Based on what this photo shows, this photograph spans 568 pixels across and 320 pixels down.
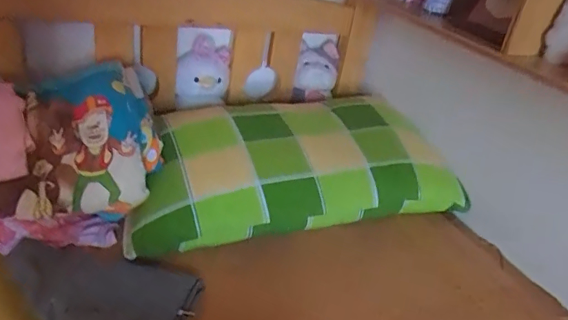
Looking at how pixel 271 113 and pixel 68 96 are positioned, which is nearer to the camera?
pixel 68 96

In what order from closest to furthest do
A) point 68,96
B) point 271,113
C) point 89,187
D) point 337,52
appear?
1. point 89,187
2. point 68,96
3. point 271,113
4. point 337,52

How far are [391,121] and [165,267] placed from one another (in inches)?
24.00

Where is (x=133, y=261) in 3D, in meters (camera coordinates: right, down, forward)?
(-0.243, 0.164, 0.771)

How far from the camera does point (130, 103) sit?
86.6 centimetres

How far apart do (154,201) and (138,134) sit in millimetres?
122

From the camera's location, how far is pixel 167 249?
2.579 ft

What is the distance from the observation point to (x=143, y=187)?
791 millimetres

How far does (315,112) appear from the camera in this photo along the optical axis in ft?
3.584

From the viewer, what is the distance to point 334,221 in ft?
3.142

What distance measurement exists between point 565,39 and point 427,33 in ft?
0.765

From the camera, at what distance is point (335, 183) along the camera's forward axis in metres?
0.936

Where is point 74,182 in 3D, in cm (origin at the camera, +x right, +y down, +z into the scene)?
(-33.9, 3.6, 77.4)

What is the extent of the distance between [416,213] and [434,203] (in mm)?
73

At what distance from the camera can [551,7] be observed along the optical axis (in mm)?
1074

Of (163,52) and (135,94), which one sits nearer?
(135,94)

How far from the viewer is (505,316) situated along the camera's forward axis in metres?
0.814

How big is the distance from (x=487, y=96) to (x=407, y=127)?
184mm

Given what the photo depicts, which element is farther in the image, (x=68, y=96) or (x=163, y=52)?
(x=163, y=52)

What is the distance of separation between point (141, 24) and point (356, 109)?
506 mm

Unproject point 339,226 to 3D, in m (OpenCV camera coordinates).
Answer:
(0.114, 0.137, 0.980)

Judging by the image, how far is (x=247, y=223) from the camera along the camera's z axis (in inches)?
32.67

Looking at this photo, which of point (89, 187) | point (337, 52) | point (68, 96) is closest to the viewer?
point (89, 187)
